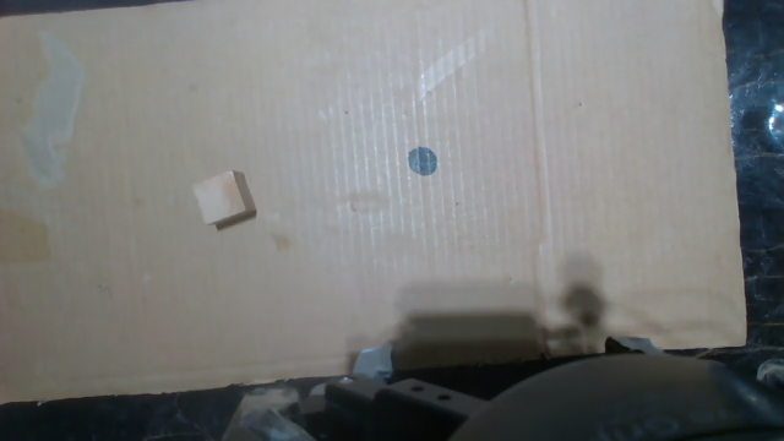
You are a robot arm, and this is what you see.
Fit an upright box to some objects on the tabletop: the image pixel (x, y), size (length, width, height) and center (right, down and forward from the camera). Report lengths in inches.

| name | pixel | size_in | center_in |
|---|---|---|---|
| wooden block | [223, 199] | [1.3, 1.3, 1.1] | [-4.7, -0.6, 16.0] |

